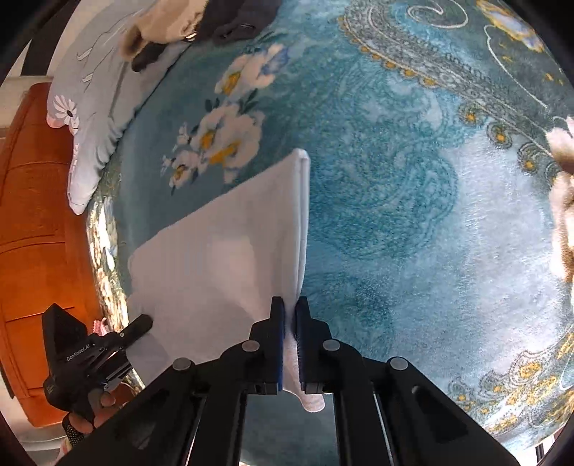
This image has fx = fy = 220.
Operator: Distance of the point at (208, 201) from camera < 47 cm? Return JSON.
Robot: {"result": true}
Operator: how far away is the point at (460, 156) from the point at (208, 201)
[centimetres] Return JSON.
Robot: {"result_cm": 21.8}
Operator: From the camera, how far is the point at (253, 254)? [centimetres] Return JSON.
Robot: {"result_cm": 15.8}
